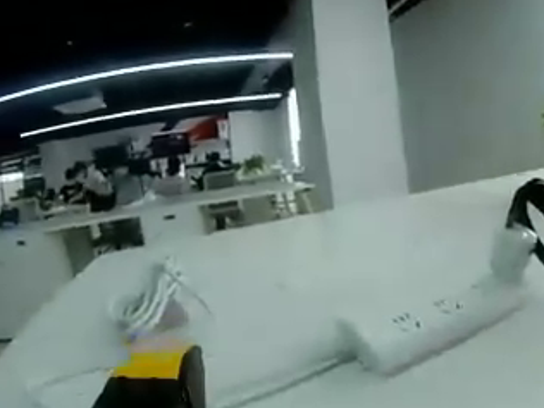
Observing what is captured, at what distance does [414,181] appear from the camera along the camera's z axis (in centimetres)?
396.7

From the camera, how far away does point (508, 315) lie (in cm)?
28.0

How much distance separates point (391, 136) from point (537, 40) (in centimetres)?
153.2

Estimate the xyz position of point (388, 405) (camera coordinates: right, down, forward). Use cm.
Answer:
(6.8, 13.9, 21.3)

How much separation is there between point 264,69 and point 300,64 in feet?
7.696

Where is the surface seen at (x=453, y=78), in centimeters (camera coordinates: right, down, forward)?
(166.1, -120.2, 297.3)

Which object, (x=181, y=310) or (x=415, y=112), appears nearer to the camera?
(x=181, y=310)

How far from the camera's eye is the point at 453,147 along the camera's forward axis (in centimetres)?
316.5

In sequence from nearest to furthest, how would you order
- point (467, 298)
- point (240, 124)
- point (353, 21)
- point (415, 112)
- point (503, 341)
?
point (503, 341), point (467, 298), point (353, 21), point (415, 112), point (240, 124)

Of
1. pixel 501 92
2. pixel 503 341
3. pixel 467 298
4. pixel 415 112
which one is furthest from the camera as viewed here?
pixel 415 112

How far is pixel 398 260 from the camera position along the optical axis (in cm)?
53.2

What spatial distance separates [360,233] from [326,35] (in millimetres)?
2586

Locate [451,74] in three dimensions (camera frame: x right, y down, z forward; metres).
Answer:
(1.650, -1.240, 2.984)

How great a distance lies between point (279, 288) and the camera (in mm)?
519

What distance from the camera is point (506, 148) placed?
2489 millimetres

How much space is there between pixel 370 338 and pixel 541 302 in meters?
0.184

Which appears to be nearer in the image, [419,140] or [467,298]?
[467,298]

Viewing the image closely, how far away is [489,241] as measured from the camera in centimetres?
50.6

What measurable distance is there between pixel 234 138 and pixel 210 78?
1.014 m

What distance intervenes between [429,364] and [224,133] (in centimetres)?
540.3

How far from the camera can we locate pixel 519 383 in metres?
0.187

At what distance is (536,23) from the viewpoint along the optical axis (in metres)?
1.917

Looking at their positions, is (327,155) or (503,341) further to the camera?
(327,155)
